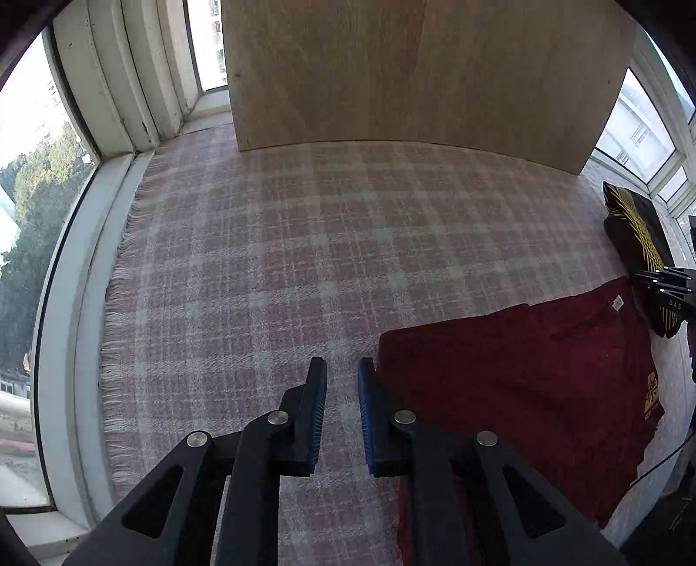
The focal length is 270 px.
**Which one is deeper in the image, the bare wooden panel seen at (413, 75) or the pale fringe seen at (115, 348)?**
The bare wooden panel, by depth.

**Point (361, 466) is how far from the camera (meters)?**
The depth is 0.135 meters.

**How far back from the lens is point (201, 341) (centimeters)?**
It's about 15.8 centimeters away.

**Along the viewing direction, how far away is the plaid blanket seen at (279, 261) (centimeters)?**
It's roughly 18.8 centimeters from the lens.

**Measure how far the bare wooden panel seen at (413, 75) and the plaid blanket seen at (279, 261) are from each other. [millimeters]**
Somewhere around 231 millimeters.

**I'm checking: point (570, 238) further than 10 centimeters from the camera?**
yes

